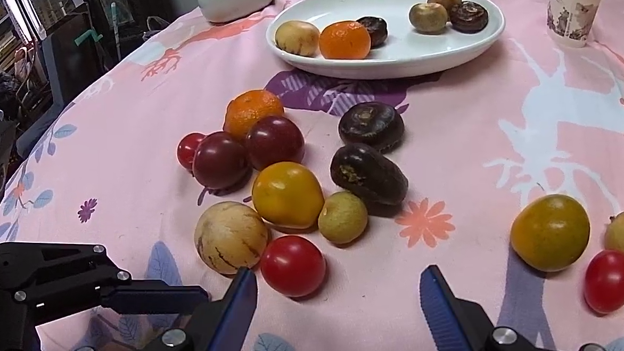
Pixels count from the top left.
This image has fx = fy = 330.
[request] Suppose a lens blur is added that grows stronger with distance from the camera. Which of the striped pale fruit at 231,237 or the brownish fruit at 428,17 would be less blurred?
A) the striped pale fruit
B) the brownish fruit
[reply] A
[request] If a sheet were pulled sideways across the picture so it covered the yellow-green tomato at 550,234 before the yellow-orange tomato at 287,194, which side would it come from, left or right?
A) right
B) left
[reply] A
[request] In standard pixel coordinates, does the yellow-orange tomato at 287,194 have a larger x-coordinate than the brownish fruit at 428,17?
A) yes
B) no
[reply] B
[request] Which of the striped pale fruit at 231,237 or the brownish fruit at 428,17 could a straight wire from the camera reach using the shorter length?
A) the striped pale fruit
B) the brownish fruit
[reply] A
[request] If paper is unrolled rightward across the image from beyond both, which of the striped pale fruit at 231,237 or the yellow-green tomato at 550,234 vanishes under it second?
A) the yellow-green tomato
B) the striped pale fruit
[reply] A
